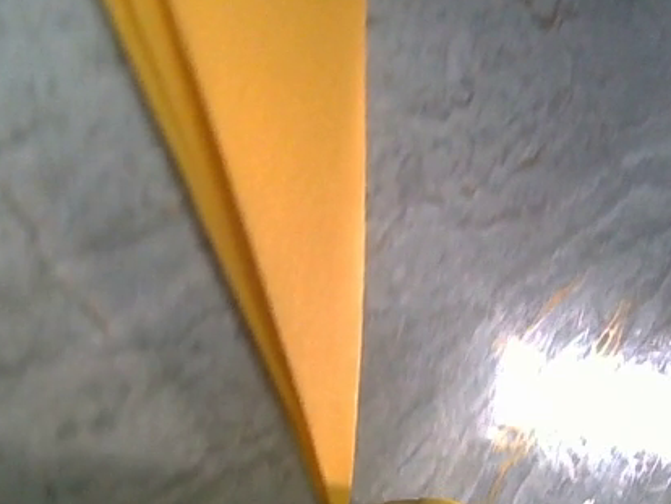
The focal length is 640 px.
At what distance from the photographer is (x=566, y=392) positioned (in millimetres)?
121

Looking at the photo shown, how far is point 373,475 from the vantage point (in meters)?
0.086

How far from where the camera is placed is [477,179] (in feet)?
0.295

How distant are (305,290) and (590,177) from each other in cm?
6.6

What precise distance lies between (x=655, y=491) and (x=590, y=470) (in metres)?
0.053

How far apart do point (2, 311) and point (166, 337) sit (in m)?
0.014

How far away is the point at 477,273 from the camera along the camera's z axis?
0.094m

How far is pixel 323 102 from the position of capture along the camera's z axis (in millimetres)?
70

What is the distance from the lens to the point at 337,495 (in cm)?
8.1

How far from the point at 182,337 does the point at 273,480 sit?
2.3 cm

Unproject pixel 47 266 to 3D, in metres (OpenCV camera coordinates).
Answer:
(-0.023, 0.001, 0.055)

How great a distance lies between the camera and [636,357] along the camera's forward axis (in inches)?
5.59

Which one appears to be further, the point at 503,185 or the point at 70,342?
the point at 503,185

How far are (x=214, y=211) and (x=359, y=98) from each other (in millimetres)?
22

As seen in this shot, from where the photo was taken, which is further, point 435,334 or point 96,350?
point 435,334

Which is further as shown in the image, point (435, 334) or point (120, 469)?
point (435, 334)

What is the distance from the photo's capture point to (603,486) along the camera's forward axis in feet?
0.470

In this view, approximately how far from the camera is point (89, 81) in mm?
55

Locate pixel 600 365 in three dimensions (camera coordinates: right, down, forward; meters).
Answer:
(0.056, 0.024, 0.129)

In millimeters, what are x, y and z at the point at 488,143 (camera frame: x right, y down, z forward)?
(22, -15, 90)
